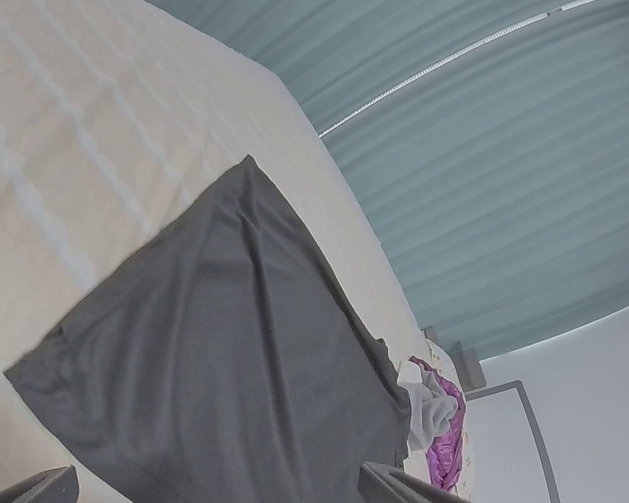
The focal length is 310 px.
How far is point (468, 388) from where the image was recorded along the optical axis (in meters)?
1.732

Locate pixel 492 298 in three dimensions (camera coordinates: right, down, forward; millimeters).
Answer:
(1110, 237, 1856)

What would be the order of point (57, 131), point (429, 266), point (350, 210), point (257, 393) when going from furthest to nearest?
point (429, 266)
point (350, 210)
point (257, 393)
point (57, 131)

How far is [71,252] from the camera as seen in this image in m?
0.148

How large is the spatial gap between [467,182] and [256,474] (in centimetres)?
179.1

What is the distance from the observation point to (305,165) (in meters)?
0.798

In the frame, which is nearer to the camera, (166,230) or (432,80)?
(166,230)

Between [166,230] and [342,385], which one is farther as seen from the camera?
[342,385]

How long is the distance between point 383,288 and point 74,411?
962 mm

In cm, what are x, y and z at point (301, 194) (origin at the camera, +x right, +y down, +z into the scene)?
(-2.3, -11.4, 63.5)

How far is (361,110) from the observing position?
163.7 centimetres

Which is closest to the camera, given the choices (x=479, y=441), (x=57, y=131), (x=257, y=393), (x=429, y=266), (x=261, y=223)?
(x=57, y=131)

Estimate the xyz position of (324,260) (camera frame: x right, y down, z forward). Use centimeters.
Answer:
(1.7, 1.4, 51.1)

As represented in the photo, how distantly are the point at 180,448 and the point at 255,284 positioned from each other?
0.613ft

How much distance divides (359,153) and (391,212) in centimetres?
36.2

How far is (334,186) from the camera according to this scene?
101.5cm

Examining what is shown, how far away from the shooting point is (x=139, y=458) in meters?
0.124

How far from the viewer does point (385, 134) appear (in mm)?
1661

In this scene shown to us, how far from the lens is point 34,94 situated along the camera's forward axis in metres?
0.166

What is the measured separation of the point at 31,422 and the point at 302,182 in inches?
25.74

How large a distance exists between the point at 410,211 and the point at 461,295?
2.008 feet

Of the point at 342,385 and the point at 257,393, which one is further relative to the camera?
the point at 342,385

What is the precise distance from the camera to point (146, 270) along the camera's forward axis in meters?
0.186
